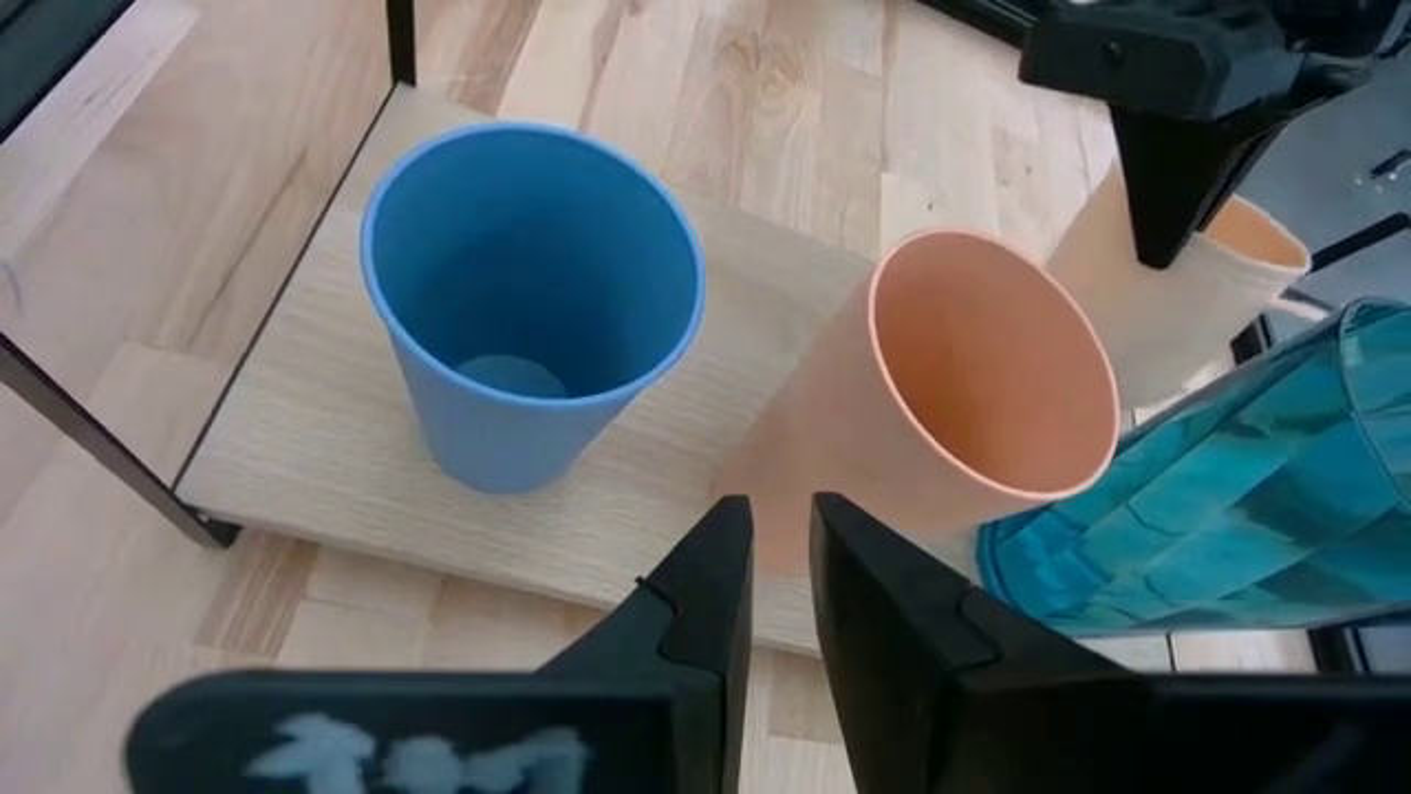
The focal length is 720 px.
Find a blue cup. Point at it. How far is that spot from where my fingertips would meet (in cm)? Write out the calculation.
Where the fingertips would meet: pixel (777, 522), depth: about 10.9 cm
Blue cup: pixel (530, 298), depth: about 24.2 cm
Ahead = object depth - fingertip depth = 24.2 - 10.9 = 13.3 cm
Right of the fingertips: about -7.1 cm
Down from the fingertips: about -5.3 cm
Distance = sqrt(ahead^2 + right^2 + down^2) = sqrt(13.3^2 + (-7.1)^2 + (-5.3)^2) = 16.0 cm
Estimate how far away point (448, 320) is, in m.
0.237
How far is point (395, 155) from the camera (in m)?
0.288
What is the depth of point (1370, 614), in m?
0.192
